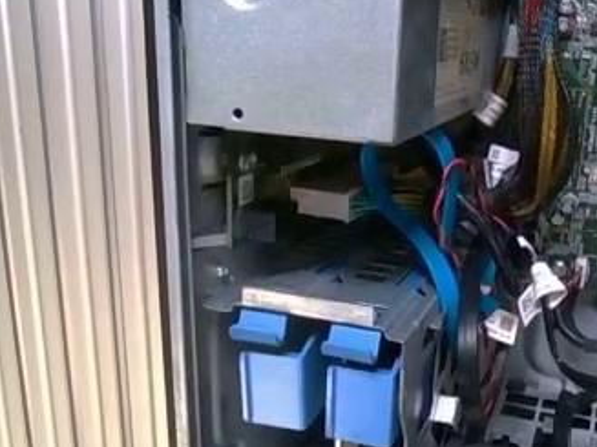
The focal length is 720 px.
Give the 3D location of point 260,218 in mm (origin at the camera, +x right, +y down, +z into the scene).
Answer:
(-12, -2, 239)

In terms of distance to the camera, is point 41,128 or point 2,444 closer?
point 41,128

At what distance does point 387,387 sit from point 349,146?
0.350 feet

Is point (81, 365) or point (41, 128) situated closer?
point (41, 128)

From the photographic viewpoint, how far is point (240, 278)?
24.9 centimetres

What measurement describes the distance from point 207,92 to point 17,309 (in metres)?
0.343

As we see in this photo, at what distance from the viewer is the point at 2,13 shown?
0.442 m

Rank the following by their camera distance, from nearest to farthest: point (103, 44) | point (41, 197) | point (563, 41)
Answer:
point (563, 41) < point (103, 44) < point (41, 197)

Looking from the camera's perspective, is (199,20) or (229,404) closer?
(199,20)

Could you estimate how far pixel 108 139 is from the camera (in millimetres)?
438

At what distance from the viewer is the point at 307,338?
235mm

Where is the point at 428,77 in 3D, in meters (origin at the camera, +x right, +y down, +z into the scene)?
(0.038, -0.042, 0.209)

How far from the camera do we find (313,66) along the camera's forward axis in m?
0.193

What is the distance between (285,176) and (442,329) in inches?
3.08

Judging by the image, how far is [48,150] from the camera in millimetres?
456

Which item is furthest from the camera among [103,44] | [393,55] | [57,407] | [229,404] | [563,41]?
[57,407]

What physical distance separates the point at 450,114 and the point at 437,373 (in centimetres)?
9.4

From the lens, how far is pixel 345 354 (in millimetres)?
214

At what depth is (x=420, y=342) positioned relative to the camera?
0.229 metres

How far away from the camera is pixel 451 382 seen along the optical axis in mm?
272

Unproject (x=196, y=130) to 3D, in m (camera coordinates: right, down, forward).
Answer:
(-0.030, -0.028, 0.224)

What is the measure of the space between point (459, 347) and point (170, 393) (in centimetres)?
9.6

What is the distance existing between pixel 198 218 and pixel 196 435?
0.073 metres
